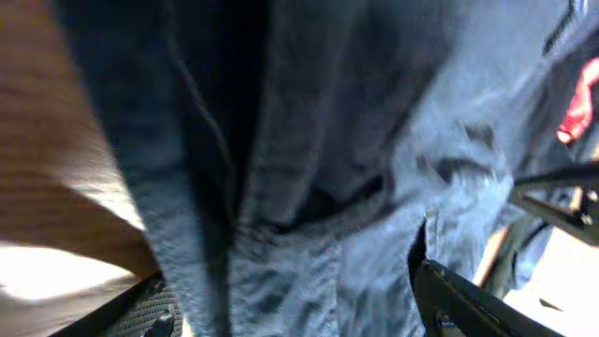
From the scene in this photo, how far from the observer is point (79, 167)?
66 mm

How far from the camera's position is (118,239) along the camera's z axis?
0.259ft

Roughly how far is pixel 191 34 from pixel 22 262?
63mm

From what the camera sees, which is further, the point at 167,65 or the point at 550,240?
the point at 550,240

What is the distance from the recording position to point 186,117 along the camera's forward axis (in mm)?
75

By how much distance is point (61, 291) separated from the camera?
0.074 meters

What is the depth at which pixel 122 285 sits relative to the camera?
0.278ft

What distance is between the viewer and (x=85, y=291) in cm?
7.9

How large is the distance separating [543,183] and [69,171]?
32.4cm

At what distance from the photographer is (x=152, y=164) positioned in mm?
74

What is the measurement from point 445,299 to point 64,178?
0.094 meters

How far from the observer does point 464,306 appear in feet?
0.226

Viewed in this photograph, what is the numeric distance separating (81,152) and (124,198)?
1.5 cm

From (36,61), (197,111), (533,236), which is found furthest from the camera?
(533,236)

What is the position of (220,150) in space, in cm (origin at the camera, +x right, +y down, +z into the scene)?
(-2.3, -0.5, 8.6)

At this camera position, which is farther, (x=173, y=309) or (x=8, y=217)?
(x=173, y=309)

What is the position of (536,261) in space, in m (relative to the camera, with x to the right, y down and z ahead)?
(0.522, 0.206, 0.668)

